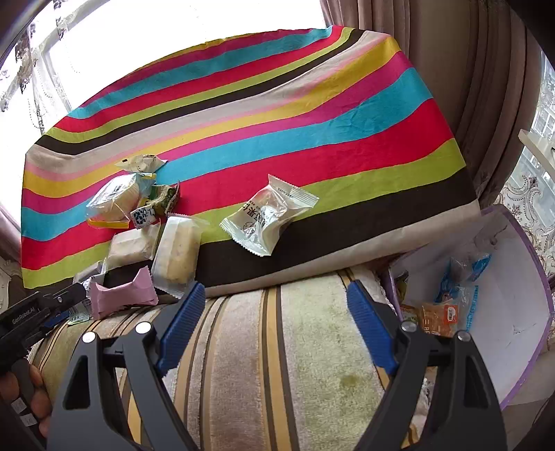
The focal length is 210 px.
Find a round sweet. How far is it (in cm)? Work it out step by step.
Position in the image: (269, 219)
Opposite edges: (240, 244), (293, 185)
Apparent span = √((293 − 240)² + (244 − 185)²) = 79 px
Real span ≈ 7.5 cm
Distance from the camera = focal length × real span ÷ apparent span = 210 × 7.5 ÷ 79 = 19.9 cm
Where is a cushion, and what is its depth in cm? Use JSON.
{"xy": [278, 364], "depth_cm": 10.0}
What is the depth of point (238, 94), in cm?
40.8
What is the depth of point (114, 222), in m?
0.207
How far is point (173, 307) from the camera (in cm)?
8.5
